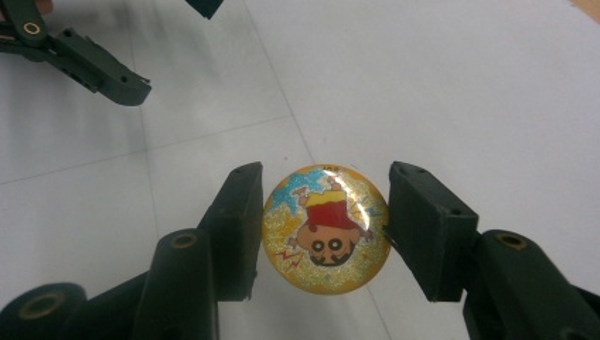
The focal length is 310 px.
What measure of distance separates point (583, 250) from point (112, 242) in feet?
0.817

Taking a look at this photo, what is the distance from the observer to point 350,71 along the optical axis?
0.224 metres

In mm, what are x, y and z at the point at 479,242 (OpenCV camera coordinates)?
(39, 16, 67)

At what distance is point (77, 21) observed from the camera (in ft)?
0.752

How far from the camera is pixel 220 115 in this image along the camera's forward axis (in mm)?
197

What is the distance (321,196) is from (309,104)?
0.424ft

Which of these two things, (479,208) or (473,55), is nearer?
(479,208)

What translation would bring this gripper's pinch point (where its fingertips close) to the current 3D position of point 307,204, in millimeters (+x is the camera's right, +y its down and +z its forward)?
(-7, 3, -26)

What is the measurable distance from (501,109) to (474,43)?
0.070 m

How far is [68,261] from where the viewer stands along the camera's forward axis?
14.7 cm

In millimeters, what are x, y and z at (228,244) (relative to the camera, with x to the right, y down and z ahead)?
(-16, 17, 70)

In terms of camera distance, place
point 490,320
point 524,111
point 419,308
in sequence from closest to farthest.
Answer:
point 490,320 → point 419,308 → point 524,111

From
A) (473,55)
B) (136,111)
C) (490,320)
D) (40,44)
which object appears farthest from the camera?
(473,55)

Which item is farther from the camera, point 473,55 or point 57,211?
point 473,55

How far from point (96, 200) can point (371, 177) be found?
152mm

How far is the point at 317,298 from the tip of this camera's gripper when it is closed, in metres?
0.065

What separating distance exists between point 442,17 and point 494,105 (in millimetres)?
99

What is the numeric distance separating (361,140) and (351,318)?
0.334ft

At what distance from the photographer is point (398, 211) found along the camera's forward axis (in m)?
0.085

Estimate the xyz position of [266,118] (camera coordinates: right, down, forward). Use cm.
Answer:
(-2.1, -3.3, 19.8)

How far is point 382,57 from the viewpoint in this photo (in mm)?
233

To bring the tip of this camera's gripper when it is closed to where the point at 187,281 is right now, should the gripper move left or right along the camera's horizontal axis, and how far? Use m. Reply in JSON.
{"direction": "left", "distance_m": 0.029}

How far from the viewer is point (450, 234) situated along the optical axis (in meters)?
0.067

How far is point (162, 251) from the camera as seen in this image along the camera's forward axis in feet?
0.207

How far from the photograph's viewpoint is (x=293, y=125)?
0.644ft

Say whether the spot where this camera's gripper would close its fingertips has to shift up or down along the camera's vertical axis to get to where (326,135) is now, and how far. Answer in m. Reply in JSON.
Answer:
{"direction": "up", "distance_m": 0.028}

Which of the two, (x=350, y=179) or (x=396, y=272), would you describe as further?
(x=396, y=272)
